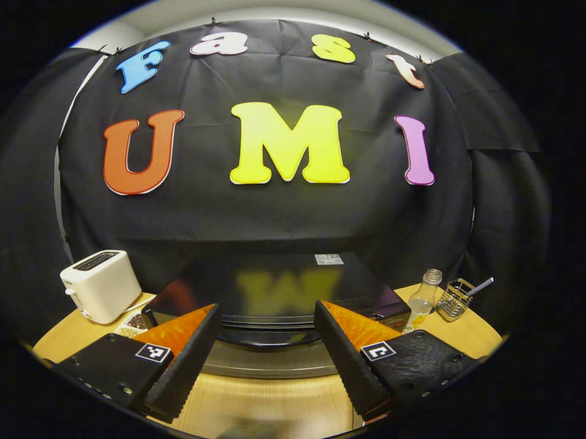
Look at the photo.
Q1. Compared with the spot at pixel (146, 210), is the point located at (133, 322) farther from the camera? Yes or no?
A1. No

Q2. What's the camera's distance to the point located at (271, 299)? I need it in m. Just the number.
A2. 0.209

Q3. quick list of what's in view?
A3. gripper fingers, white toaster, glossy black object, glass container, metal holder with utensil, colorful letters, black curtain, wooden table

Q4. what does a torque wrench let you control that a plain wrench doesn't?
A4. How tightly a fastener is turned

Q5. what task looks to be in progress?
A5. Unclear; gripper is open and not holding anything

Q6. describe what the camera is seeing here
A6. A fisheye view past two gripper fingers of a wooden table with a white toaster, a glossy black object, a clear glass container and a metal holder, in front of a black curtain with colorful letters spelling "Fast UMI".

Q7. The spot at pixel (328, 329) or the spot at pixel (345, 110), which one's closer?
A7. spot at pixel (328, 329)

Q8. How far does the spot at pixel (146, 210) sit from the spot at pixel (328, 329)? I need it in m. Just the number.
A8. 0.567

